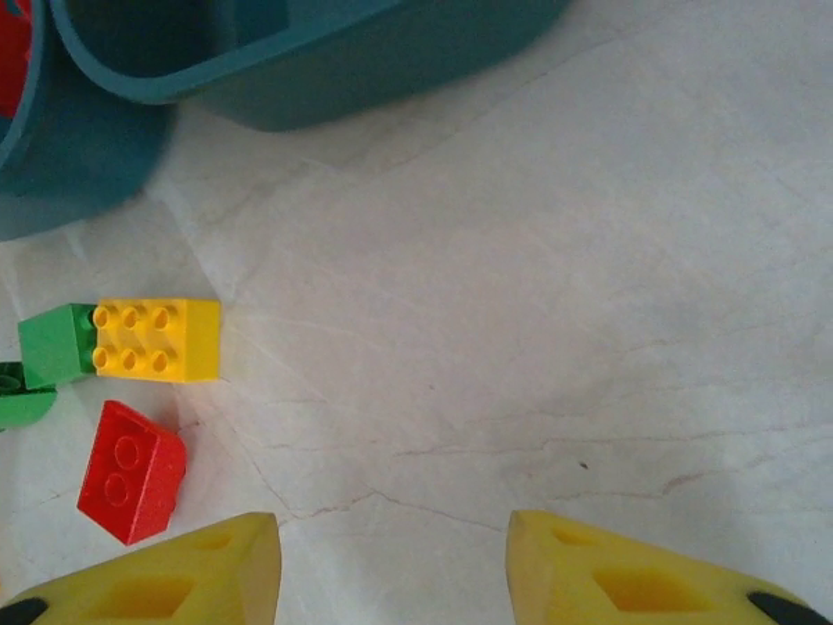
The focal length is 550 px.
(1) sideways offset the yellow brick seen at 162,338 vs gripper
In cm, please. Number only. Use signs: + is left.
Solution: +8.5
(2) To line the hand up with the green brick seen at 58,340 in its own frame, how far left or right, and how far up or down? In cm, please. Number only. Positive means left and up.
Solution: [+14.3, -3.4]
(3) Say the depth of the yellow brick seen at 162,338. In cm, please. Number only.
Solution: 20.4
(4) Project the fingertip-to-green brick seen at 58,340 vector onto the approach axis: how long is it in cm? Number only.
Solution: 14.1
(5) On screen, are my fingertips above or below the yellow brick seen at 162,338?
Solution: below
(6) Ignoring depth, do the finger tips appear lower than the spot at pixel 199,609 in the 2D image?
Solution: no
